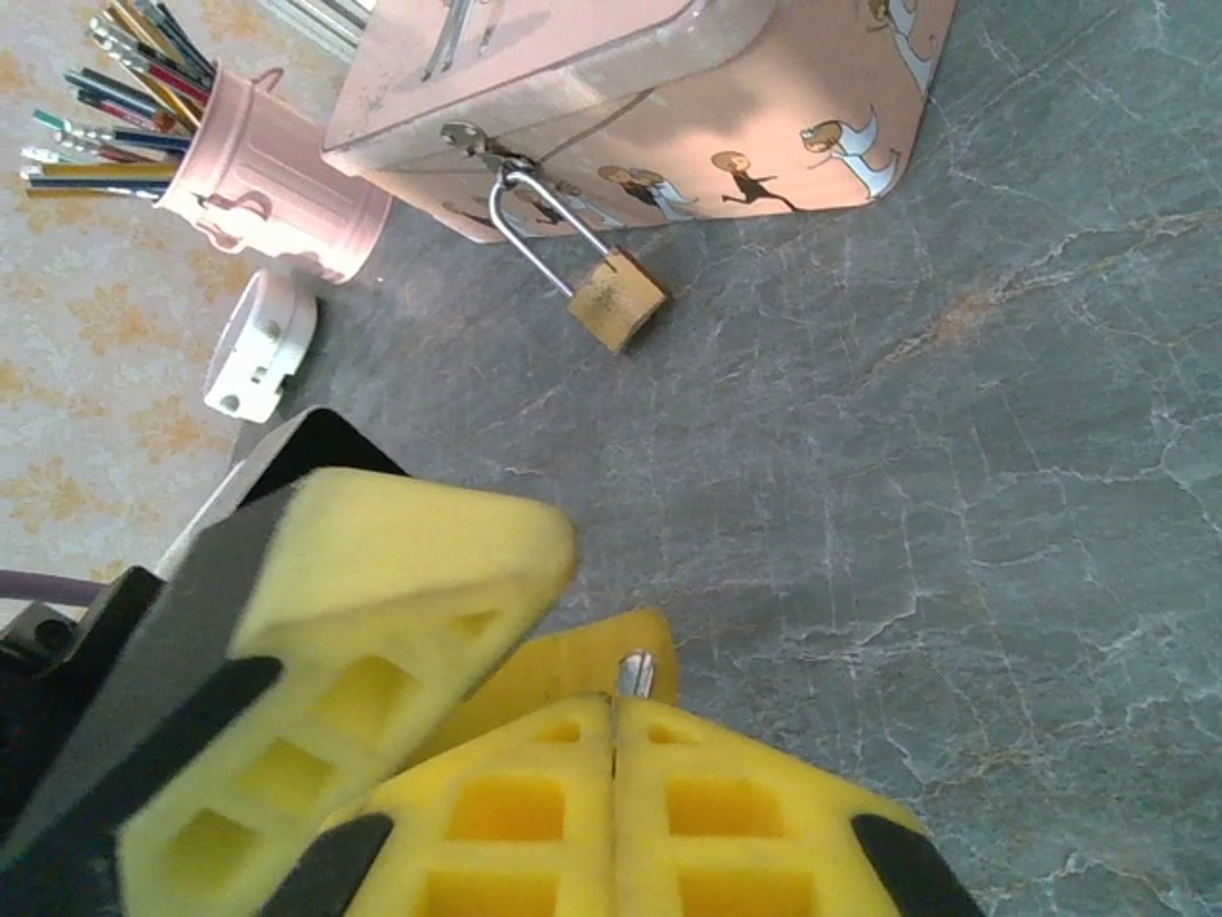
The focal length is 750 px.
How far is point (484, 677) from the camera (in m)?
0.091
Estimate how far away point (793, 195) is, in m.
0.228
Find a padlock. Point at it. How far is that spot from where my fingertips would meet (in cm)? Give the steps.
Where the fingertips would meet: at (621, 733), depth ≈ 9.3 cm
Padlock: at (617, 297), depth ≈ 26.3 cm
Ahead = object depth − fingertip depth = 26.3 − 9.3 = 17.0 cm
Right of the fingertips ≈ -0.1 cm
Down from the fingertips ≈ -9.0 cm
Straight-line distance = √(ahead² + right² + down²) = √(17.0² + (-0.1)² + (-9.0)²) = 19.2 cm
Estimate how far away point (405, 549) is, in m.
0.090
